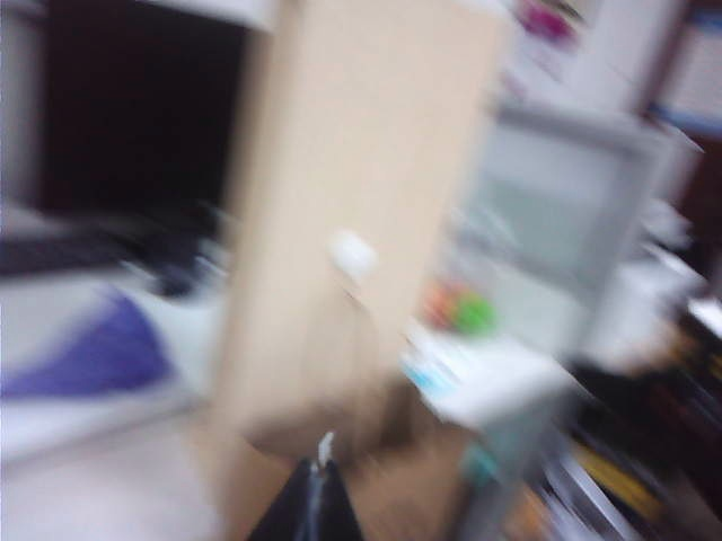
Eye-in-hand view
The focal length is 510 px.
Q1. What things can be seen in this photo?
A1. wooden panel, dark screen, purple item, white surfaces, clutter

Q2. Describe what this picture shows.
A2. A very blurry, tilted view of a cluttered room with a pale wooden panel in the middle, a dark screen and a purple item on the left, and shelves and assorted objects on the right.

Q3. Distance of the purple cloth @ (96, 355) relative to the wooden board @ (351, 215), in mm?
A3. 315mm

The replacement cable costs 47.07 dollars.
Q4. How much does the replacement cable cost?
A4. 47.07 dollars

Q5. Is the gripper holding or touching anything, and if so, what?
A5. nothing that can be made out

Q6. Is it more than 300mm from the camera to the point @ (352, 255)?
A6. yep

